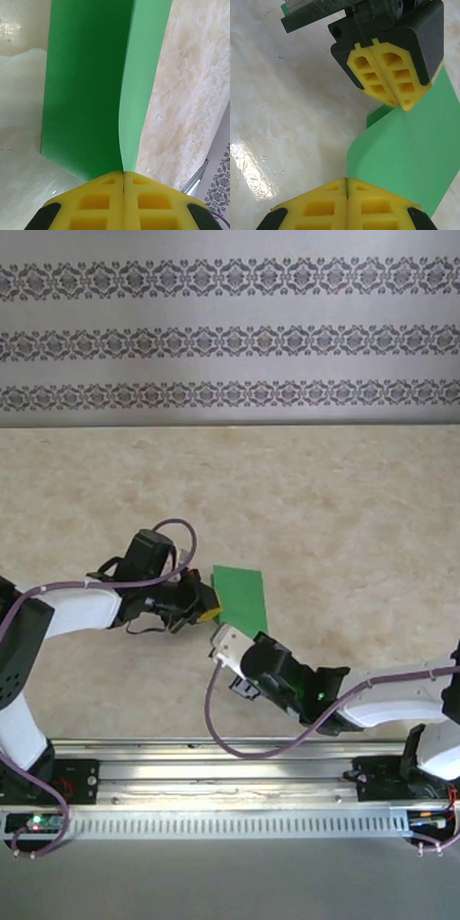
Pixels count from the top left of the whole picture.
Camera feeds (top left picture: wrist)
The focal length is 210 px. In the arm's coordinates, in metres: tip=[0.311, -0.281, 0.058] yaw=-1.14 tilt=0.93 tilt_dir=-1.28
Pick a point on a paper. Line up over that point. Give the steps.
Paper: pixel (89, 74)
Spot straight below the gripper: (63, 142)
Error right in the picture ≈ 0.004 m
Error up in the picture ≈ 0.045 m
Picture right, in the arm's axes = (cos(yaw), sin(yaw)) = (cos(-1.14), sin(-1.14)) = (0.418, -0.909)
Picture up, in the arm's axes = (-sin(yaw), cos(yaw)) = (0.909, 0.418)
Move = error right · picture right + error up · picture up = 0.004 · (0.418, -0.909) + 0.045 · (0.909, 0.418) = (0.043, 0.015) m
Goal = tip + move = (0.311, -0.281) + (0.043, 0.015) = (0.354, -0.266) m
Length of the move = √(0.043² + 0.015²) = 0.046 m
Already lined up (within 0.02 m)? 0.046 ≥ 0.02, so no
